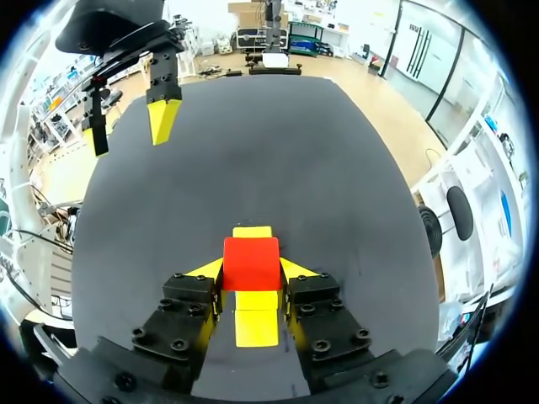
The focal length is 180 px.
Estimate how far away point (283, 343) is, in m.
0.155
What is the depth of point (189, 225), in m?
0.229
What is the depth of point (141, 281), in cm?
18.6
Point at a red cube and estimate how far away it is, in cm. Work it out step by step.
Position in the image: (251, 264)
Edges: (223, 264), (280, 264)
Apparent size = 280 - 223 = 57 px
Real size ≈ 3.0 cm
Distance = focal length · real size / apparent size = 180 · 3.0 / 57 = 9.5 cm
